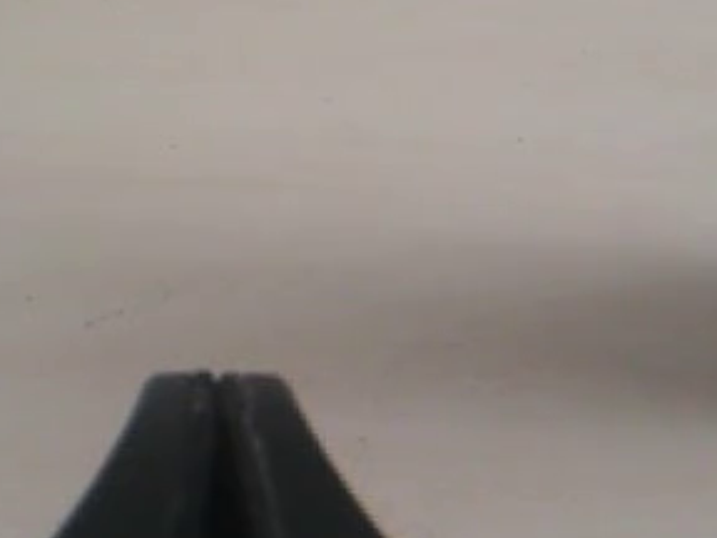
1. How far back from the lens is pixel (21, 399)? [cm] Return JSON.
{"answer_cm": 35.6}
2. What depth does the camera see pixel (397, 140) at? [cm] Return JSON.
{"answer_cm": 47.8}
3. camera to pixel (486, 287) distance pls
[cm] Return JSON.
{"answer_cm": 41.8}
4. is the camera less than 17 cm away from pixel (566, 357)
Return JSON.
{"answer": false}
5. Say whether pixel (531, 270) sits closer to the lens than pixel (494, 471) does. Return JSON.
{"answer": false}
6. What is the depth value of pixel (506, 447)? [cm] Return JSON.
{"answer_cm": 36.6}
7. Say how far pixel (397, 140) is from pixel (486, 287). [cm] Return JSON.
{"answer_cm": 8.6}
